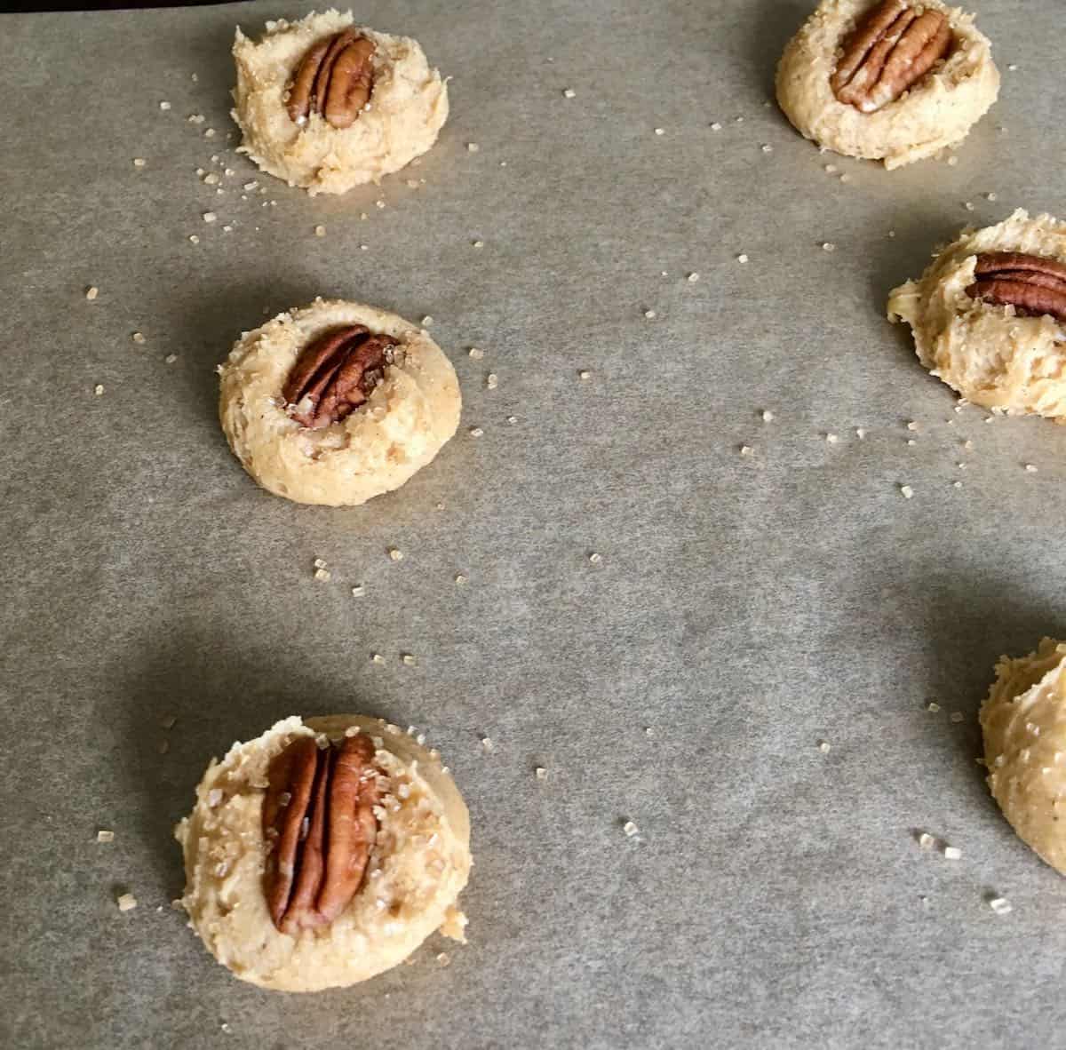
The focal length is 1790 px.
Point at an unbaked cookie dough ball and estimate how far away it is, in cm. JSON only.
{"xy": [324, 853], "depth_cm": 25.5}
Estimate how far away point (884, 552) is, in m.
0.30
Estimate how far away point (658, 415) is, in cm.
31.9
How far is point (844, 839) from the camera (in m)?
0.28
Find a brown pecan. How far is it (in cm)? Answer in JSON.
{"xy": [318, 828], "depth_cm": 25.6}
